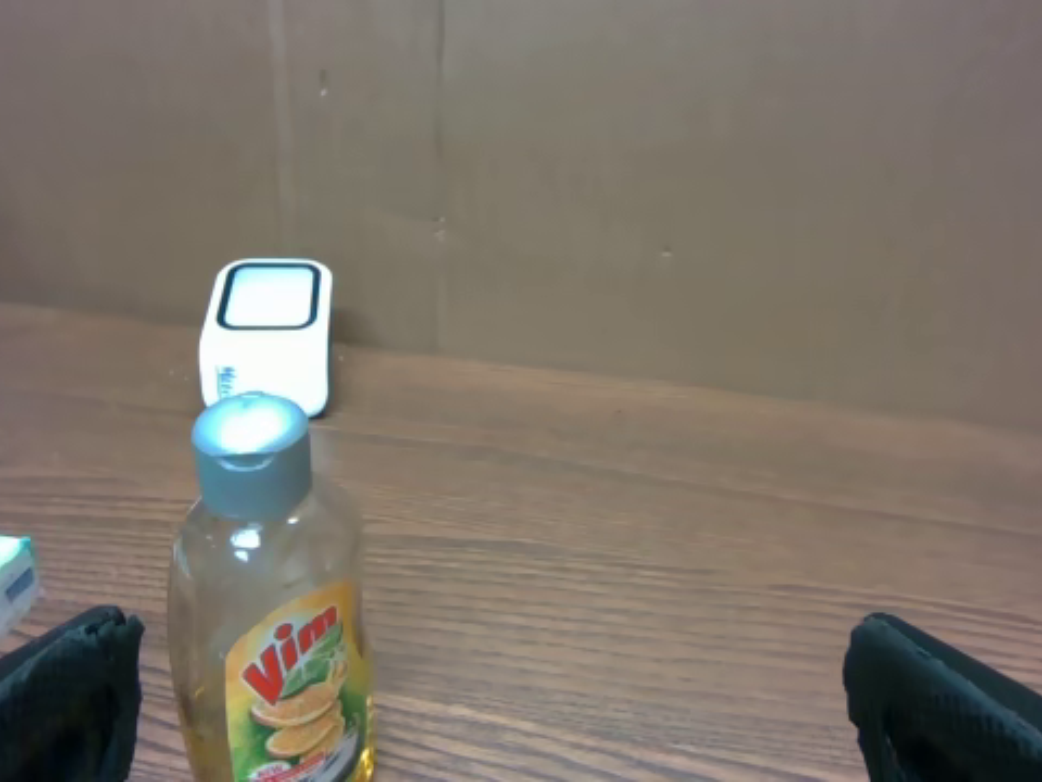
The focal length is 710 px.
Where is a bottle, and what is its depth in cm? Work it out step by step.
Position in the image: (268, 641)
Edges: (171, 594), (359, 584)
Span in pixels = √((359 - 171)² + (594 - 584)²) = 188 px
Actual span ≈ 5.5 cm
Depth = focal length · actual span / span in pixels = 710 · 5.5 / 188 = 20.8 cm
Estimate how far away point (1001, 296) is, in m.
0.546
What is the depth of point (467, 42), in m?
0.545
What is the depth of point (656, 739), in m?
0.296
